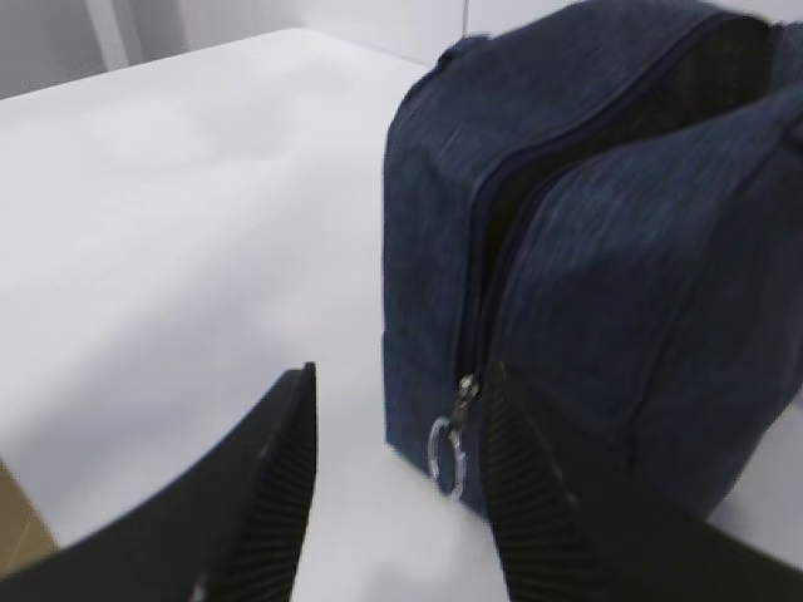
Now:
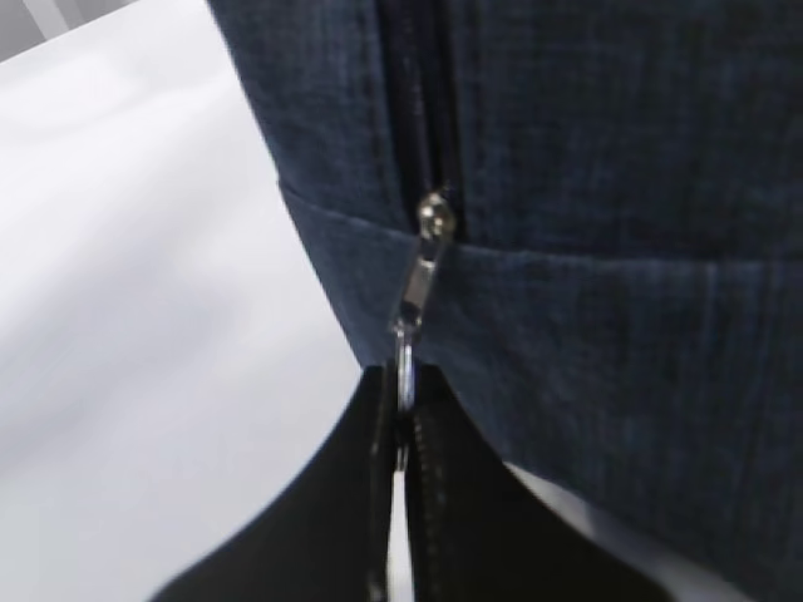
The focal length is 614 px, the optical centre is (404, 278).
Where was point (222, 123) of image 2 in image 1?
[285, 203]
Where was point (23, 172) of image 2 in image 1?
[118, 202]
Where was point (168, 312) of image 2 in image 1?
[244, 356]
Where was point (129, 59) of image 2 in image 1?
[204, 113]
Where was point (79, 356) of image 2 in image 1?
[179, 375]
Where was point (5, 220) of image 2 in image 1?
[107, 244]
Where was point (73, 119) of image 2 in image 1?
[158, 162]
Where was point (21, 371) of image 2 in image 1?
[136, 377]
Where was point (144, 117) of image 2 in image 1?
[220, 178]
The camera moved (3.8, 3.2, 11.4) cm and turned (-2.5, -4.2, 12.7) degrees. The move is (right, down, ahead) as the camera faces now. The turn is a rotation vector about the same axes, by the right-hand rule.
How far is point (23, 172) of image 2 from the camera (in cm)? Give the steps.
Match in image 1: (118, 202)
Lens distortion: small
With the camera's turn undone = (118, 202) rotated by (2.5, 4.2, -12.7) degrees = (158, 236)
Disparity in x = 158 - 23 = 135 px
Pixels from centre = 158 - 404 = -246 px
Depth = (focal length * move right - pixels from centre * move ahead) / disparity = (614 * 3.8 - (-246) * 11.4) / 135 = (2333.2 - (-2804.4)) / 135 = 5137.6 / 135 = 38.1 cm
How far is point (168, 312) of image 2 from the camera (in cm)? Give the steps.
Match in image 1: (244, 356)
Lens distortion: small
With the camera's turn undone = (244, 356) rotated by (2.5, 4.2, -12.7) degrees = (309, 356)
Disparity in x = 309 - 168 = 141 px
Pixels from centre = 309 - 404 = -95 px
Depth = (focal length * move right - pixels from centre * move ahead) / disparity = (614 * 3.8 - (-95) * 11.4) / 141 = (2333.2 - (-1083)) / 141 = 3416.2 / 141 = 24.2 cm
